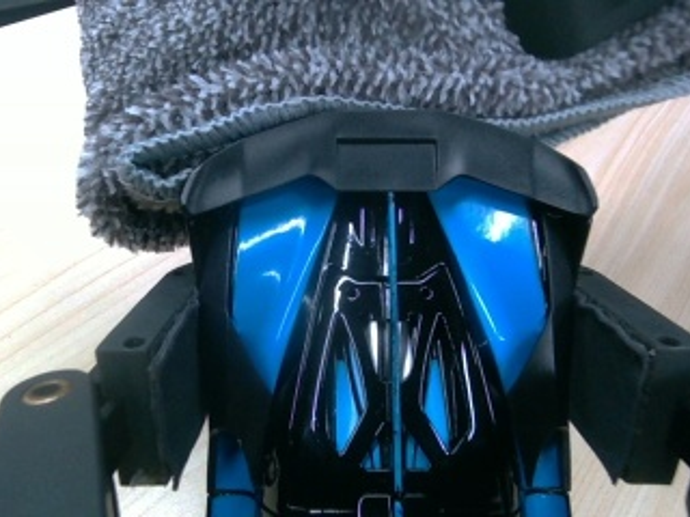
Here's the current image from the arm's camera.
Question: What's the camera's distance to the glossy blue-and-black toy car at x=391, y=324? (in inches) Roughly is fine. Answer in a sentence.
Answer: I'd estimate 3 inches.

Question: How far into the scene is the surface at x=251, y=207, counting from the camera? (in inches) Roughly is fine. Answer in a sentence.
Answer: The depth is 3 inches.

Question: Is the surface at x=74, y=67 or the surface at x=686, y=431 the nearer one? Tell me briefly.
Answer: Looks like the surface at x=686, y=431.

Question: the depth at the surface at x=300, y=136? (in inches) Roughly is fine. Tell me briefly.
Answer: Roughly 3 inches.

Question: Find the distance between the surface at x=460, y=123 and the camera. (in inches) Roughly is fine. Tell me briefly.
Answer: Looks like 3 inches.

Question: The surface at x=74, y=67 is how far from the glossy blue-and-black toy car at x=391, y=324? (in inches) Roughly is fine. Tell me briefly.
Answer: 13 inches

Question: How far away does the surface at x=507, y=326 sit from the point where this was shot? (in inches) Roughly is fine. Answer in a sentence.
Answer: The depth is 3 inches.

